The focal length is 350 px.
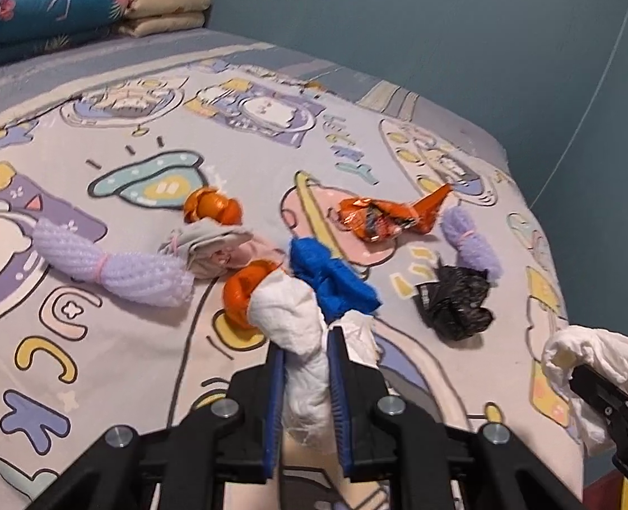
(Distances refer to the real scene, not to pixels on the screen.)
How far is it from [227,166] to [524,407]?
0.46m

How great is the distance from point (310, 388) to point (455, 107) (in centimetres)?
169.2

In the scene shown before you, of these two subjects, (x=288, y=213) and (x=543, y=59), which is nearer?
(x=288, y=213)

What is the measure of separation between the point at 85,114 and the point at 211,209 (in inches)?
14.73

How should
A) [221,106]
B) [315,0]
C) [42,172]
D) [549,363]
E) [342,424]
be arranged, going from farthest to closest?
[315,0]
[221,106]
[42,172]
[549,363]
[342,424]

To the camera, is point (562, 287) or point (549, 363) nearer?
point (549, 363)

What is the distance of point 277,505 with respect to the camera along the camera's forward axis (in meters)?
0.17

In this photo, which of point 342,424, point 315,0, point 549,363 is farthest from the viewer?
point 315,0

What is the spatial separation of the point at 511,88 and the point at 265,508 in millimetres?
1749

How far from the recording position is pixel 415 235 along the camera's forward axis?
0.45m

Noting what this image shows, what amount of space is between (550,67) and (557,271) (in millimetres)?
952

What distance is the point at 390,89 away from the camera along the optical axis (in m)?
1.37

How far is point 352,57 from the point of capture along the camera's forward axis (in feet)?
4.99

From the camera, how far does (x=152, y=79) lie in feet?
2.12

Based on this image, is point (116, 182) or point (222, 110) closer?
point (116, 182)

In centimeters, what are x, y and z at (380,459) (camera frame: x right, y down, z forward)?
(1.4, 4.4, 6.4)

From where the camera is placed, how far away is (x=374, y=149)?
62.1 cm

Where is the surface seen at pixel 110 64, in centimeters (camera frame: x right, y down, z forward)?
(-64.4, -61.0, 83.2)

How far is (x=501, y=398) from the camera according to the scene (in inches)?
10.75

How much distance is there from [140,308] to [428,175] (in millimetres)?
517

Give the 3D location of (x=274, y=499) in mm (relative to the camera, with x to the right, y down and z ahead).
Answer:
(-23, 151, 172)

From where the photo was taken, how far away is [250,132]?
55.1 cm

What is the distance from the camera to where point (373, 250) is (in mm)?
403
